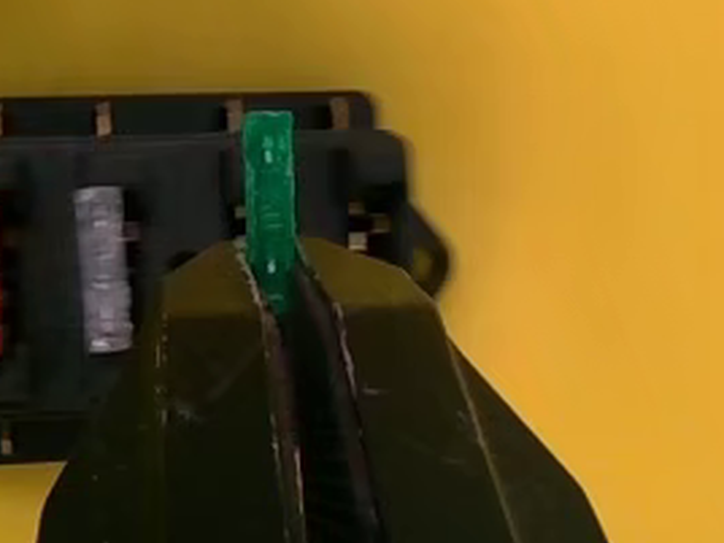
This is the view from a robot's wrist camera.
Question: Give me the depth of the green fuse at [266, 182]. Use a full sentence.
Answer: Along the camera's viewing axis, the green fuse at [266, 182] is 10.1 cm out.

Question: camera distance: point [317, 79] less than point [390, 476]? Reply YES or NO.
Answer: NO.

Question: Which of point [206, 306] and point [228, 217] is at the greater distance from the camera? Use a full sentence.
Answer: Of point [206, 306] and point [228, 217], the more distant from the viewpoint is point [228, 217].

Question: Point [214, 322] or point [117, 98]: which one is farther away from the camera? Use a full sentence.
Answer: Ranking point [214, 322] and point [117, 98] by depth, the farther comes out as point [117, 98].

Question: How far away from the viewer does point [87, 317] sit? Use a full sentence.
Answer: The distance between the lens and point [87, 317] is 13.2 cm.

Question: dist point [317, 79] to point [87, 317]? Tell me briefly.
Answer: Straight-line distance, point [317, 79] to point [87, 317]: 5.6 cm.

